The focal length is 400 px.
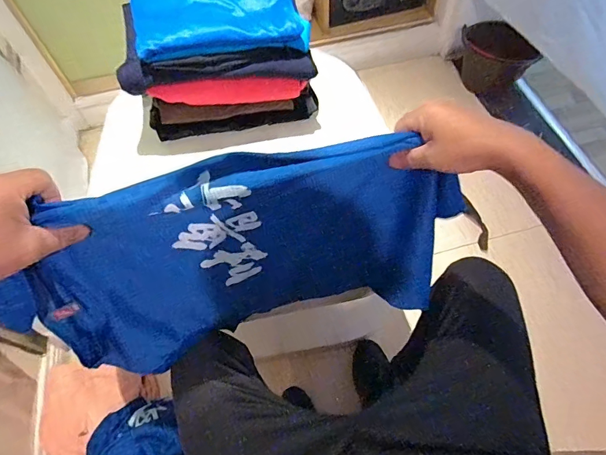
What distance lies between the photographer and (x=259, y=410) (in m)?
0.61

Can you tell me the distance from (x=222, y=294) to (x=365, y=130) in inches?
16.18

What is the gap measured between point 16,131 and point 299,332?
98.4 centimetres

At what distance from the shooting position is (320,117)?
0.80 meters

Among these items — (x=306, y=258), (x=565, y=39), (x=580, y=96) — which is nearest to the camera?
(x=306, y=258)

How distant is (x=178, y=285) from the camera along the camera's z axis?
558 mm

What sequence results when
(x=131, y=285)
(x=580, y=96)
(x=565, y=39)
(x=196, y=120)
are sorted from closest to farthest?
(x=131, y=285) → (x=196, y=120) → (x=565, y=39) → (x=580, y=96)

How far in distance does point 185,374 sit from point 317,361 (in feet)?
1.67

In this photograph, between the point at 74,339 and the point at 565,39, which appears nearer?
the point at 74,339

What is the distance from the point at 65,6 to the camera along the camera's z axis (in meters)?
1.32

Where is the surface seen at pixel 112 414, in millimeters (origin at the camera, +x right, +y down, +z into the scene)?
(-464, 454, 1001)

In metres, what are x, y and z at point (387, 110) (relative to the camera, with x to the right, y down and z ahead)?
(0.370, -0.516, 1.731)

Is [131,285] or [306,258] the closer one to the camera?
[131,285]

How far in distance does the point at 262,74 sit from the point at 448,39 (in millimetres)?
1329

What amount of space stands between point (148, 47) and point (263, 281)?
39.7 cm

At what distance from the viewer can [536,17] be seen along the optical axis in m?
1.30

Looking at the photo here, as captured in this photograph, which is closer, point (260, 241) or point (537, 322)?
point (260, 241)

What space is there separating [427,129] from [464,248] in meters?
0.94

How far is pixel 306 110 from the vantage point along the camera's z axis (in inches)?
30.75

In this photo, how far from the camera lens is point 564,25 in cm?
120.8

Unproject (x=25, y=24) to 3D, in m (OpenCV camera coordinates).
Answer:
(-0.898, -0.660, 1.288)

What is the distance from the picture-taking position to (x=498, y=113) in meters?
1.65

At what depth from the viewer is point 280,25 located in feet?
2.04
